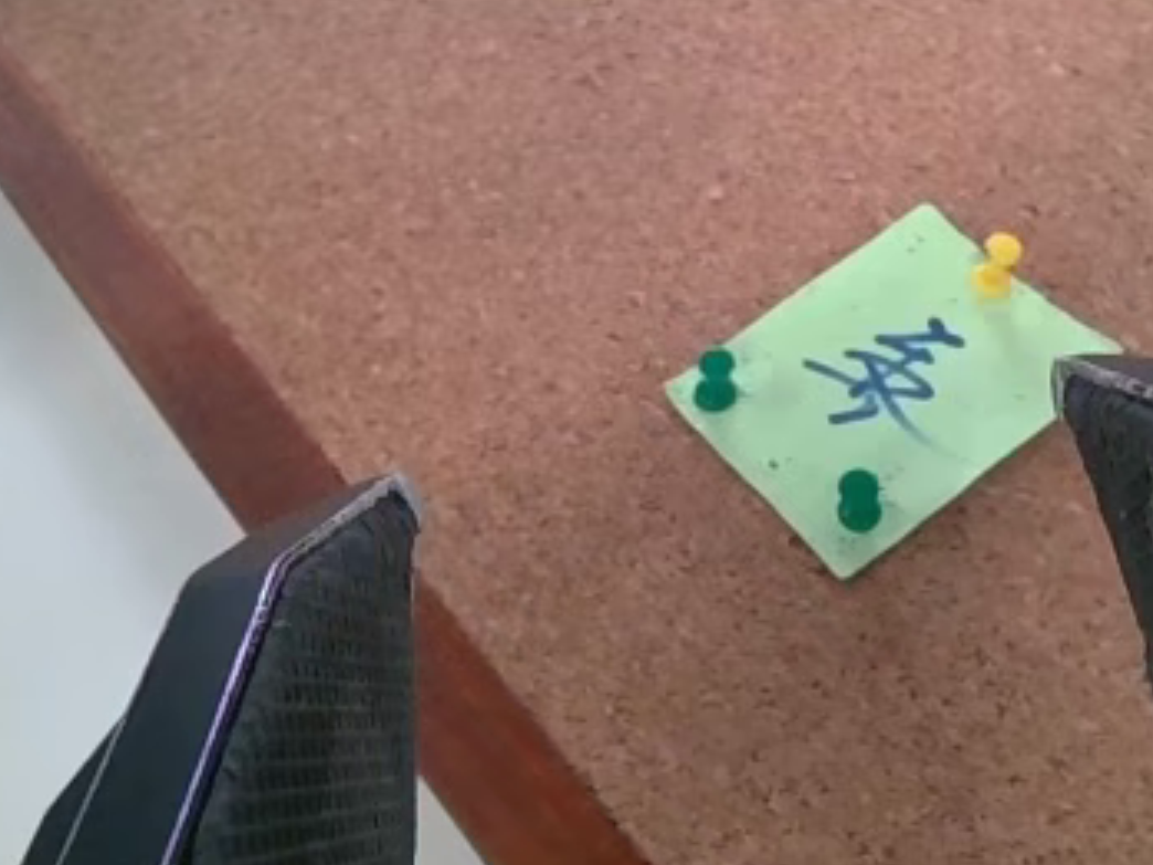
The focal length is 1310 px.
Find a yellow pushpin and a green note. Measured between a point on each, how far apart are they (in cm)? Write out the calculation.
Yellow pushpin: at (1005, 253), depth ≈ 25.5 cm
Green note: at (892, 372), depth ≈ 24.9 cm
Offset in the image plane ≈ 3.3 cm
Depth offset = 25.5 - 24.9 = 0.6 cm
Total distance = sqrt(offset in the image plane^2 + depth offset^2) = sqrt(3.3^2 + 0.6^2) = 3.4 cm
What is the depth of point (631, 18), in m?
0.303
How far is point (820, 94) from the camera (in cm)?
29.0
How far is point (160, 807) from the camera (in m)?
0.064
